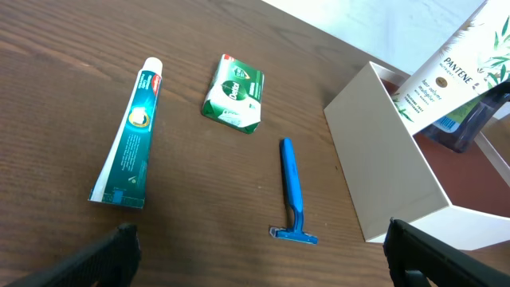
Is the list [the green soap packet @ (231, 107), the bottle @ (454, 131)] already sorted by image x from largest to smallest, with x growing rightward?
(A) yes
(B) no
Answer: (B)
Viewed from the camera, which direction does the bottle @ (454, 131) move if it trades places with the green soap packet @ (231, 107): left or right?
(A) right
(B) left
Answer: (B)
